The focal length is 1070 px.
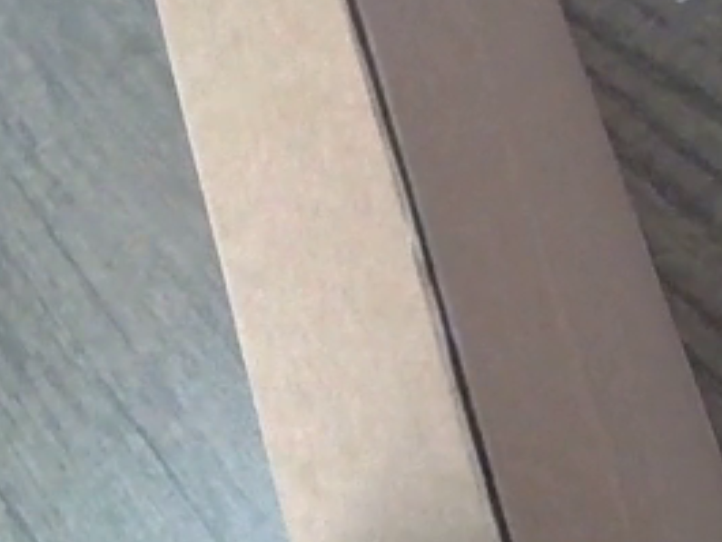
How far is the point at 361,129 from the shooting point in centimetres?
10.3

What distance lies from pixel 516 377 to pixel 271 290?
0.084ft

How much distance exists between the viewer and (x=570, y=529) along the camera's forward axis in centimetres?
10.1

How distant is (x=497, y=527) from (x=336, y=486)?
1.7cm

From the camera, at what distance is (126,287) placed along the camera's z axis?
0.281 m

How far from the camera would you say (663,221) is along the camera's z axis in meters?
0.227

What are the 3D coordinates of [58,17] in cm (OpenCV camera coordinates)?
(-8.1, -6.9, 30.7)

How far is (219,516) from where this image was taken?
258mm

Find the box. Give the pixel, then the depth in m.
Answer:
(440,246), 0.101 m

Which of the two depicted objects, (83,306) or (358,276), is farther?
(83,306)

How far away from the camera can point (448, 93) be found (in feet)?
0.399

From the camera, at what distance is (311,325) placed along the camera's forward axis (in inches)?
4.03

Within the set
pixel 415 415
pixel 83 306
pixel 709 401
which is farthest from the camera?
pixel 83 306

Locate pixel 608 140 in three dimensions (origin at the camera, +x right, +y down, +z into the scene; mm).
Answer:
(56, -29, 233)

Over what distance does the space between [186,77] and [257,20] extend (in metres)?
0.010

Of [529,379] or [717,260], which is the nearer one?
[529,379]

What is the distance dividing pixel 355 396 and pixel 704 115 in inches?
6.17

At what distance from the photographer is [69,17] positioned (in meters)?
0.305
